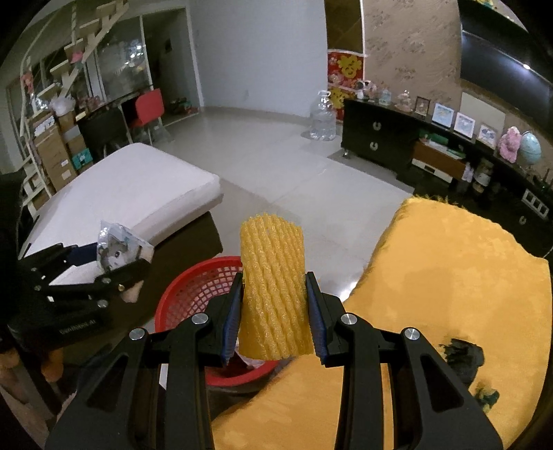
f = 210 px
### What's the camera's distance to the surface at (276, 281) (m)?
Depth: 0.109m.

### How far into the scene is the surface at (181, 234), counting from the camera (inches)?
The camera is 21.4in from the surface at (181, 234).

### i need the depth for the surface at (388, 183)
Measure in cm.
It's about 119.0cm away.

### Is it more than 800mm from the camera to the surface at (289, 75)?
yep

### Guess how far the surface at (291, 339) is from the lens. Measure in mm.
The camera is 99mm from the surface at (291, 339).

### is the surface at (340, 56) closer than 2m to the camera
yep

